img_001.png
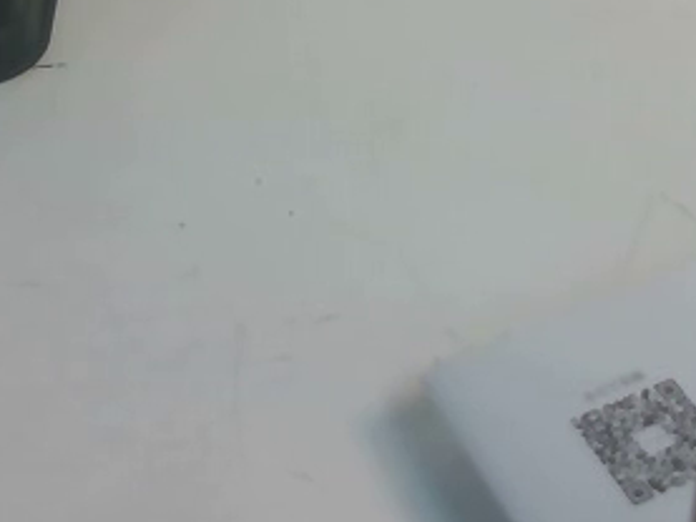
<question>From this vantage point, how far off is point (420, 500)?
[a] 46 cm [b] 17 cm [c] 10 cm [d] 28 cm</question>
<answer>d</answer>
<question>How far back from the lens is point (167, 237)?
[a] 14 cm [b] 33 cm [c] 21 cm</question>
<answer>b</answer>
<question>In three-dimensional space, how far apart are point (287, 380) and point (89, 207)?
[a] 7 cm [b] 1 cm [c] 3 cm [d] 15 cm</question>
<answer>a</answer>
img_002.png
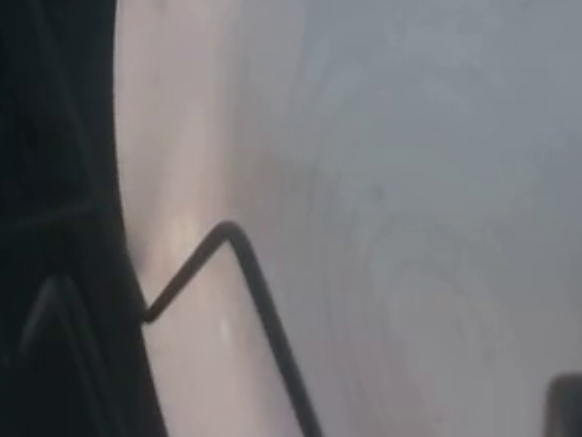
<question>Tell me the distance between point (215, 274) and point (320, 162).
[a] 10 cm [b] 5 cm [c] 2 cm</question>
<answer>b</answer>
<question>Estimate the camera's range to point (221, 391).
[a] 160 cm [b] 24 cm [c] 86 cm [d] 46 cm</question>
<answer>b</answer>
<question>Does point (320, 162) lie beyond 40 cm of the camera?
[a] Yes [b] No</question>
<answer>b</answer>
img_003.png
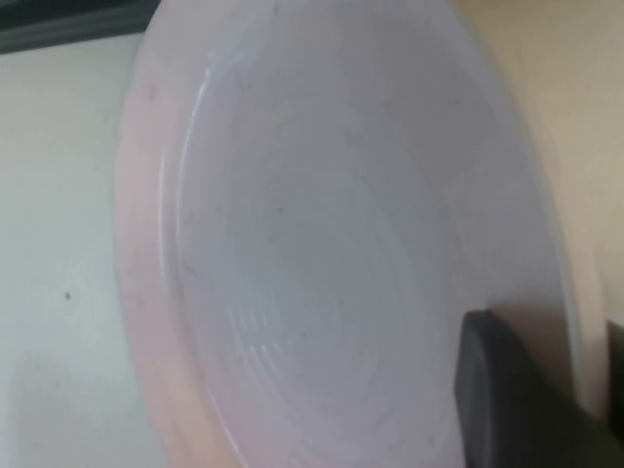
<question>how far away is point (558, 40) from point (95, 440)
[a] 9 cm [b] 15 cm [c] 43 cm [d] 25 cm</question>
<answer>d</answer>
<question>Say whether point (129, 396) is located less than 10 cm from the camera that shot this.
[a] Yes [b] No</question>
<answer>b</answer>
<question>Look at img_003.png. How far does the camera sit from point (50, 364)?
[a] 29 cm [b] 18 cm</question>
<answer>a</answer>
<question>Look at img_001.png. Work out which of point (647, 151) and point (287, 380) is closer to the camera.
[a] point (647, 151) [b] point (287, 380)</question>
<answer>b</answer>
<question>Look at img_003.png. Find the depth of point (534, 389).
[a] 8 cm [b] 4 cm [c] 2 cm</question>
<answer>a</answer>
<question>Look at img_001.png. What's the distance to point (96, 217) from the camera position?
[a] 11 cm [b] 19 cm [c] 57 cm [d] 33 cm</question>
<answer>d</answer>
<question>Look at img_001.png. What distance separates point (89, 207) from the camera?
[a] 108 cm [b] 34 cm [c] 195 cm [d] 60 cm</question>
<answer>b</answer>
